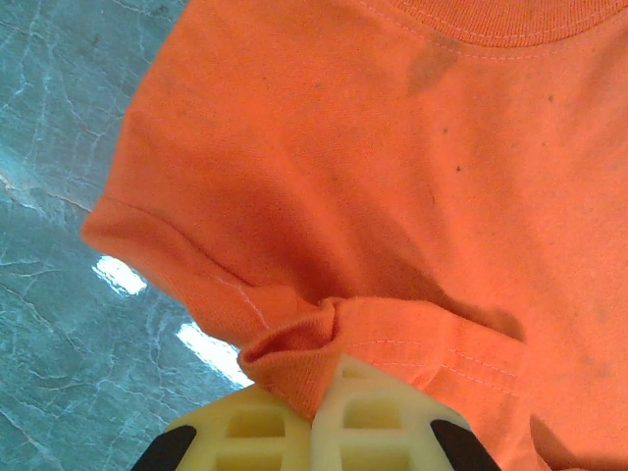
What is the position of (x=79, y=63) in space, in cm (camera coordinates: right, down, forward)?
(-7.7, -5.8, 12.8)

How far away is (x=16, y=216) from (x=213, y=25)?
0.095 m

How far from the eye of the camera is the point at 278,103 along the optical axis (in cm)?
13.3

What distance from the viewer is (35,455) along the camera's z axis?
148mm

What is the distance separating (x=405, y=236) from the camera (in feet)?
0.466

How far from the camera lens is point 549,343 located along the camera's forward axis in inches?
5.97

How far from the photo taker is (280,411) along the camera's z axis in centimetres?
6.9

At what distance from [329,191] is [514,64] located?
0.079m

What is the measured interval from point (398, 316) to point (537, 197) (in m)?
0.069

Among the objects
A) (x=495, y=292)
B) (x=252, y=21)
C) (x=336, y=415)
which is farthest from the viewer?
(x=495, y=292)

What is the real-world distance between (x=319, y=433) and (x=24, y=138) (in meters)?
0.137

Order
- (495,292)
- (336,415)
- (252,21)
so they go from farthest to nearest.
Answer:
1. (495,292)
2. (252,21)
3. (336,415)

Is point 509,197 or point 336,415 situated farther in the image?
point 509,197

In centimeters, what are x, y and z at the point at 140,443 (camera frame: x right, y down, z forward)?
(-6.6, 8.1, 15.1)

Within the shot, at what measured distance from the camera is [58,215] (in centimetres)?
13.5

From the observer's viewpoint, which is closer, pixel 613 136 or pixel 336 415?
pixel 336 415

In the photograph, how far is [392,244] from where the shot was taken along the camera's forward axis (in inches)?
5.63

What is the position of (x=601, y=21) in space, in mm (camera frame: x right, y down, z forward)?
(102, -75, 133)

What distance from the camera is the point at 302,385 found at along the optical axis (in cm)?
7.0

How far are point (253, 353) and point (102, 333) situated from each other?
0.302 feet

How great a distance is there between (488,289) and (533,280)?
0.060ft

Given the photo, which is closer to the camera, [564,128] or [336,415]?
[336,415]

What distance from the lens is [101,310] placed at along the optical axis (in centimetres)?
14.1
